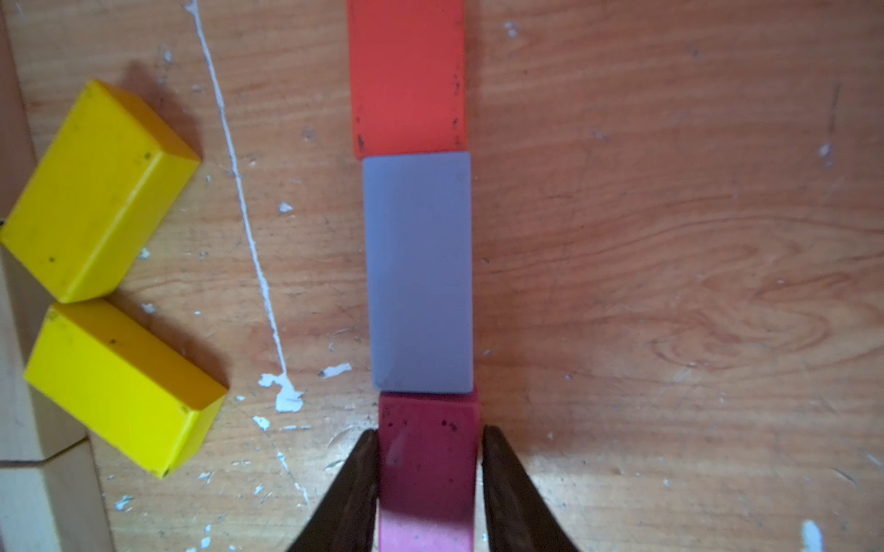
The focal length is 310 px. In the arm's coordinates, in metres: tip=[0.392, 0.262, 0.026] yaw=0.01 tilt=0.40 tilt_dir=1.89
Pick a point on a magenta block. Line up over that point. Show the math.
Magenta block: pixel (429, 478)
Spot straight below the gripper: (434, 445)
Offset right in the image ≈ 0.000 m
Offset up in the image ≈ -0.002 m
Image right, in the arm's axes = (cos(yaw), sin(yaw)) = (cos(0.01), sin(0.01)) = (1.000, 0.010)
Image up, in the arm's axes = (-sin(yaw), cos(yaw)) = (-0.010, 1.000)
Move = offset right × image right + offset up × image up = 0.000 × (1.000, 0.010) + (-0.002) × (-0.010, 1.000) = (0.000, -0.002) m
New position = tip + move = (0.392, 0.262) + (0.000, -0.002) = (0.392, 0.260) m
Length of the move = √(0.000² + (-0.002)²) = 0.002 m
Already lined up (within 0.02 m)? 0.002 < 0.02, so yes
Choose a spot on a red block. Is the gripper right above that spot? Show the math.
Red block: pixel (407, 76)
Spot straight below the gripper: (434, 445)
Offset right in the image ≈ -0.007 m
Offset up in the image ≈ 0.098 m
Image right, in the arm's axes = (cos(yaw), sin(yaw)) = (cos(0.01), sin(0.01)) = (1.000, 0.010)
Image up, in the arm's axes = (-sin(yaw), cos(yaw)) = (-0.010, 1.000)
Move = offset right × image right + offset up × image up = -0.007 × (1.000, 0.010) + 0.098 × (-0.010, 1.000) = (-0.008, 0.098) m
New position = tip + move = (0.392, 0.262) + (-0.008, 0.098) = (0.384, 0.360) m
Length of the move = √((-0.008)² + 0.098²) = 0.098 m
Lined up (within 0.02 m)? 0.098 ≥ 0.02, so no
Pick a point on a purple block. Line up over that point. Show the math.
Purple block: pixel (418, 272)
Spot straight below the gripper: (434, 445)
Offset right in the image ≈ -0.004 m
Offset up in the image ≈ 0.050 m
Image right, in the arm's axes = (cos(yaw), sin(yaw)) = (cos(0.01), sin(0.01)) = (1.000, 0.010)
Image up, in the arm's axes = (-sin(yaw), cos(yaw)) = (-0.010, 1.000)
Move = offset right × image right + offset up × image up = -0.004 × (1.000, 0.010) + 0.050 × (-0.010, 1.000) = (-0.005, 0.050) m
New position = tip + move = (0.392, 0.262) + (-0.005, 0.050) = (0.387, 0.312) m
Length of the move = √((-0.005)² + 0.050²) = 0.050 m
Already lined up (within 0.02 m)? 0.050 ≥ 0.02, so no
